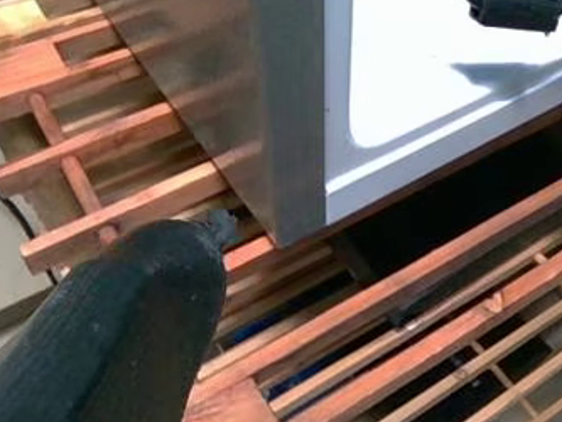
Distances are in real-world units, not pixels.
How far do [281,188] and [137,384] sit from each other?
17.9 cm

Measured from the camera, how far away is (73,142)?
12.61 inches

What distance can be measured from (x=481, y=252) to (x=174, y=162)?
15.2 cm

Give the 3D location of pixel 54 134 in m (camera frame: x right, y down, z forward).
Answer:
(-0.102, -0.035, 0.329)

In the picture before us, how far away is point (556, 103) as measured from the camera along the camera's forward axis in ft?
1.005

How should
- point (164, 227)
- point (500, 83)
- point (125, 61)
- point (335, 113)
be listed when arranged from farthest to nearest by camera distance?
1. point (125, 61)
2. point (500, 83)
3. point (335, 113)
4. point (164, 227)

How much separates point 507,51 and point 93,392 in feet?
0.891

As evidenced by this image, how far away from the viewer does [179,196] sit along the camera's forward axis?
30.1cm

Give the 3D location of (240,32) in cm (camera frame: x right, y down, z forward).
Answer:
(-1.2, -5.4, 21.0)

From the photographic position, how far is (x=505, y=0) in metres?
0.244

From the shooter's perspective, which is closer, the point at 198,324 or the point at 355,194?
the point at 198,324

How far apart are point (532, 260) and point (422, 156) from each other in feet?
0.805

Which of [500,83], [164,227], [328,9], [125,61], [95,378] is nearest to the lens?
[95,378]

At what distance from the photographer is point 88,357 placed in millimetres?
68

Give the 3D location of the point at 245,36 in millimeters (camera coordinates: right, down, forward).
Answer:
(-10, -52, 207)

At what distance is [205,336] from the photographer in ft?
0.324

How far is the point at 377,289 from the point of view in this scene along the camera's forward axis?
27.5 cm

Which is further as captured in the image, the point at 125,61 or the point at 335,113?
the point at 125,61

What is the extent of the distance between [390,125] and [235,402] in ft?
0.391

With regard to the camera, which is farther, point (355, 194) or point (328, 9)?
point (355, 194)

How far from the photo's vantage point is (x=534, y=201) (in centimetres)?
29.7

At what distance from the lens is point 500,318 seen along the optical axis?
271 mm
